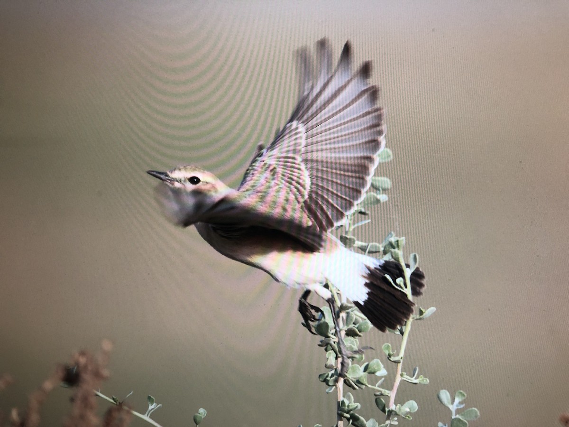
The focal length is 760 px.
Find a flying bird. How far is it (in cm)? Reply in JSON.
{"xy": [302, 196], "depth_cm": 41.0}
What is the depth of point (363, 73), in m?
0.411
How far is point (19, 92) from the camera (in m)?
0.536
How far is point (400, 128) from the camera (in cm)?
50.6
